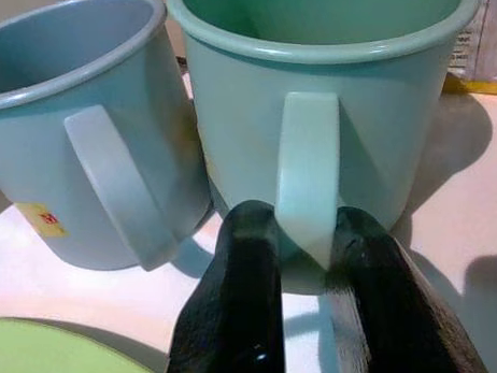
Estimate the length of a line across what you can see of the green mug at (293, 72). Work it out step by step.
Actual span ≈ 7.5 cm
Opposite edges: (189, 59), (440, 92)
Span in the image = √((440 − 189)² + (92 − 59)²) = 253 px
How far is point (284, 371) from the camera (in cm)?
6.2
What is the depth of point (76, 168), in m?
0.13
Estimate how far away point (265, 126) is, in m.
0.12
